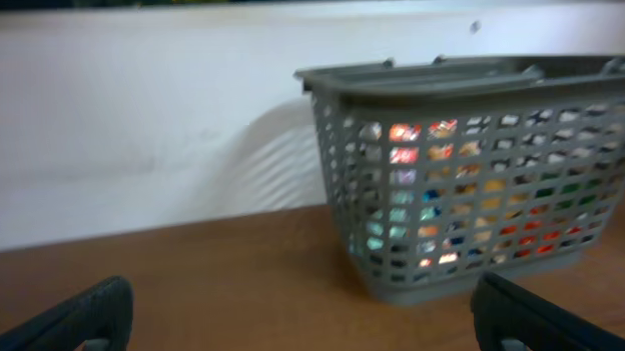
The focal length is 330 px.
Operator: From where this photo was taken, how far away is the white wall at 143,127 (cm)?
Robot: About 57.2 cm.
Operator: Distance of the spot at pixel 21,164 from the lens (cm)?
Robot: 55.4 cm.
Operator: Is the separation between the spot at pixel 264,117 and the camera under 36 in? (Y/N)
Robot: Y.
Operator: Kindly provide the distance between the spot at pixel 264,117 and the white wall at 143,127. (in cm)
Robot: Roughly 21.3 cm.
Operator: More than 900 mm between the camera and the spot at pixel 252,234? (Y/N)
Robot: N.
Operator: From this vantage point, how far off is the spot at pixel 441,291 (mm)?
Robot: Approximately 416 mm.
